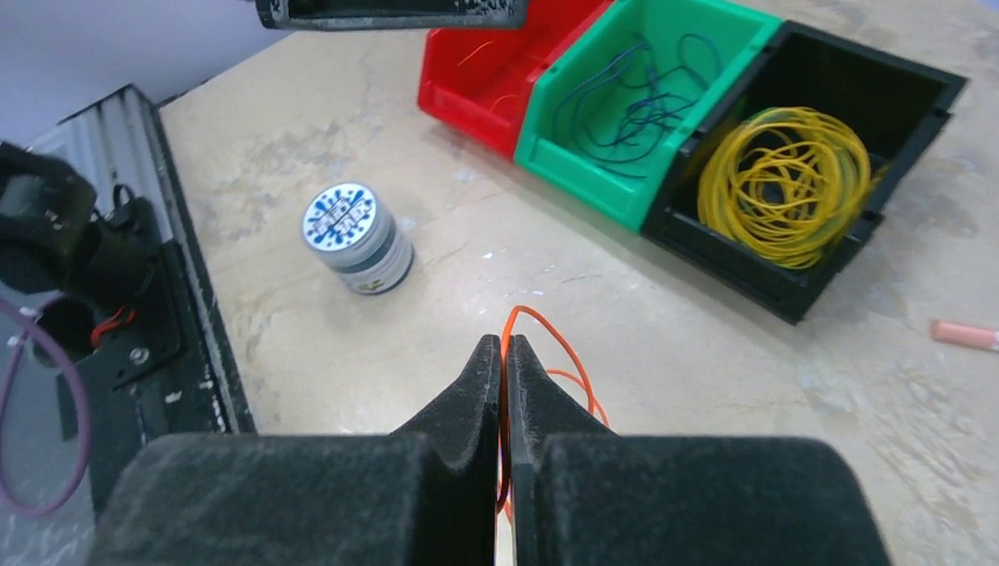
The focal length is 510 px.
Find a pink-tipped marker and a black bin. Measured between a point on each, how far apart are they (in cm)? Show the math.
Pink-tipped marker: at (952, 333), depth ≈ 32.1 cm
Black bin: at (890, 94), depth ≈ 34.7 cm
Difference in the image plane ≈ 16.3 cm
Depth difference = 34.7 - 32.1 = 2.6 cm
Total distance = √(difference in the image plane² + depth difference²) = √(16.3² + 2.6²) = 16.5 cm
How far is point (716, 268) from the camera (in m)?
0.345
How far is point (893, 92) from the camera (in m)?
0.344
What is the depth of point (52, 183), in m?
0.367
